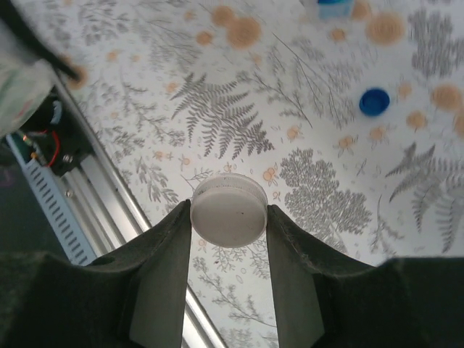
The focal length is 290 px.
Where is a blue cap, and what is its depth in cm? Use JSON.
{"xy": [375, 101], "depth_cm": 32.4}
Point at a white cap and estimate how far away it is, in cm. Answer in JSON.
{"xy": [228, 218], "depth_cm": 13.9}
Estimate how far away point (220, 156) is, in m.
0.368
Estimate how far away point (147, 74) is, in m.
0.409
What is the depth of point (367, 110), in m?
0.326
